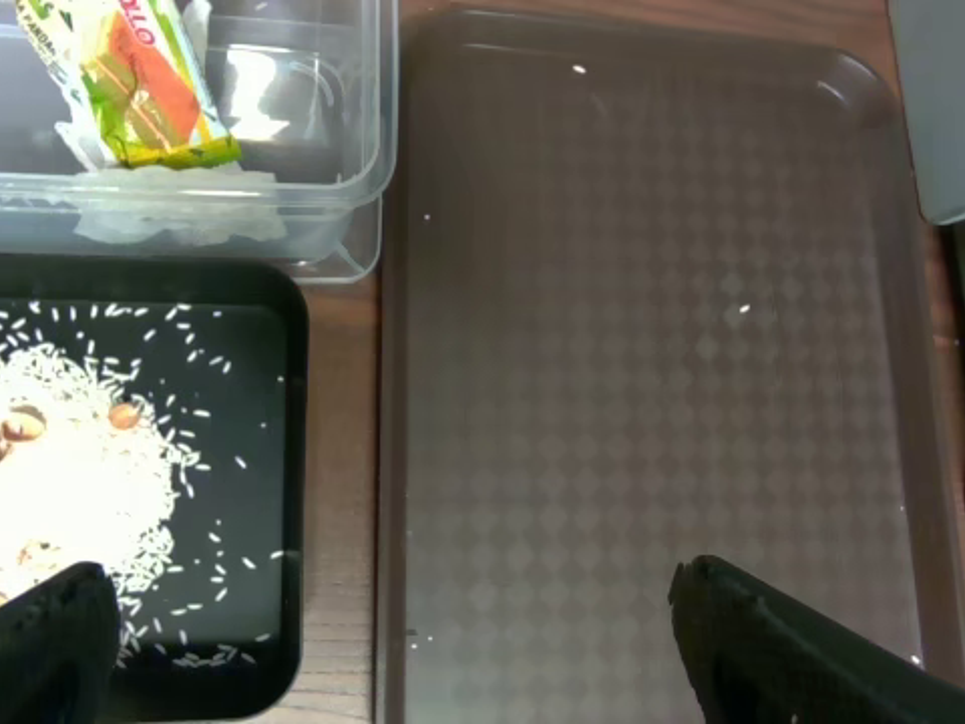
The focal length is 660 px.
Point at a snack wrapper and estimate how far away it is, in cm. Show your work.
Pixel: (111, 43)
Opposite edges: (69, 102), (193, 54)
Apparent size = √((193 − 69)² + (102 − 54)²) = 133 px
True size ≈ 5.5 cm
Distance = focal length × true size / apparent size = 660 × 5.5 / 133 = 27.3 cm
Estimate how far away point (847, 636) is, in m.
0.068
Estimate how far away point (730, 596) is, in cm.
8.2
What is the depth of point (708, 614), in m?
0.088
